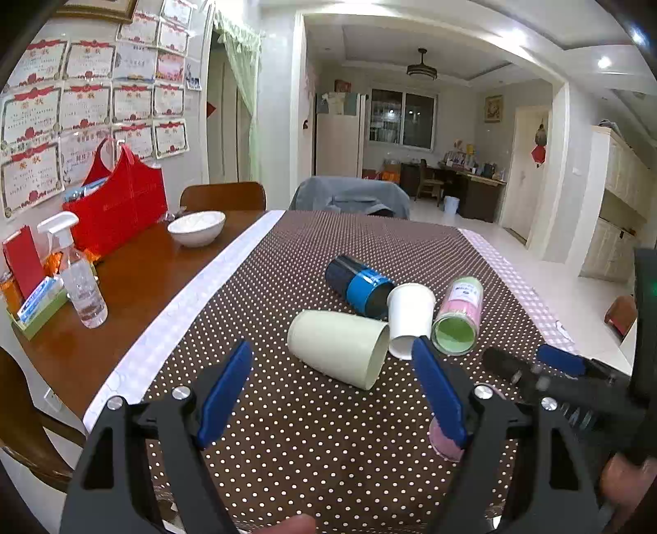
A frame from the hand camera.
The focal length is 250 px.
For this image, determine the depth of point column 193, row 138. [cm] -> Approx. 119.5 cm
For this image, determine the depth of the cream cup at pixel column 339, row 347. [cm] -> Approx. 24.8 cm
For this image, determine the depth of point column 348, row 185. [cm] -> Approx. 104.8 cm
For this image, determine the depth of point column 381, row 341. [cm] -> Approx. 29.8 cm
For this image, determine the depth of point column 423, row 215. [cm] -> Approx. 348.5 cm
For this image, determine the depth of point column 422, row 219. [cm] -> Approx. 327.5 cm
